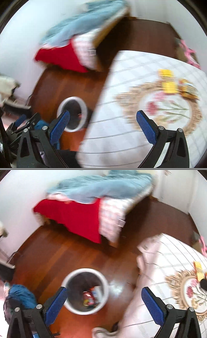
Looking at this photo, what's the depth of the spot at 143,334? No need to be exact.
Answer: 16 cm
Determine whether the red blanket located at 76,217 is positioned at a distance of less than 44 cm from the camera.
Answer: No
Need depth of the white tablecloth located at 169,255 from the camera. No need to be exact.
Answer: 31 cm
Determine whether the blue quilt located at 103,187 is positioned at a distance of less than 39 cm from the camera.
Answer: No
